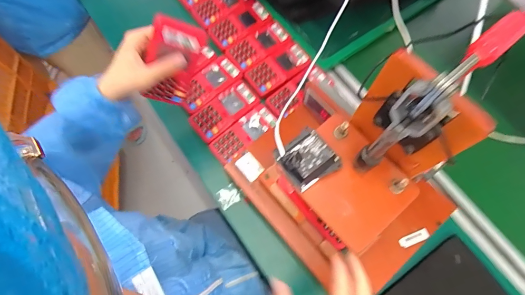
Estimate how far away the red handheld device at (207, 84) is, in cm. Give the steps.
Edges: (181, 105), (235, 65)
Real size ≈ 12.3 cm
Apparent size = √((235 - 181)² + (105 - 65)²) = 67 px
Focal length ≈ 310 px
Distance from the camera = focal length × real size / apparent size = 310 × 12.3 / 67 = 56.9 cm
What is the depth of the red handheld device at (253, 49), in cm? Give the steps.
Edges: (233, 62), (283, 27)
Real size ≈ 11.8 cm
Apparent size = √((283 - 233)² + (62 - 27)²) = 61 px
Distance from the camera = focal length × real size / apparent size = 310 × 11.8 / 61 = 60.0 cm
